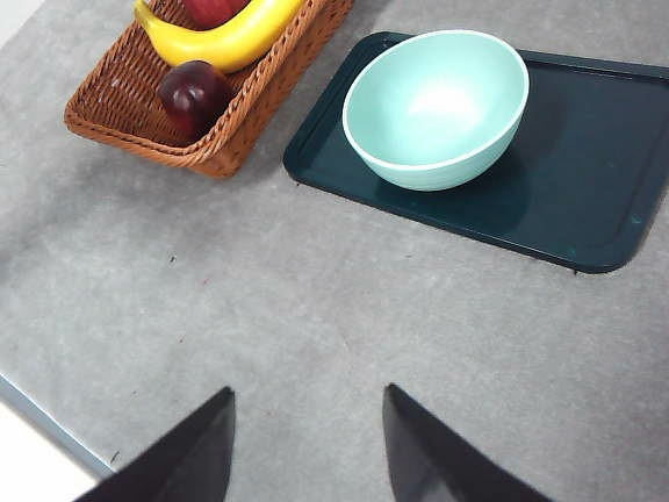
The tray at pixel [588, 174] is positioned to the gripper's right.
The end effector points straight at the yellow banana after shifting 0.068 m to the left and 0.101 m up.
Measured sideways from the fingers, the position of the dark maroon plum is 0.094 m to the left.
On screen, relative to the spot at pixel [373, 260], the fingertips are lower.
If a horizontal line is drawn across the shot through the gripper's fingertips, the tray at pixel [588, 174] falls above it.
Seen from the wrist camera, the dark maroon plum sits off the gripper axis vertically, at 0.055 m up.
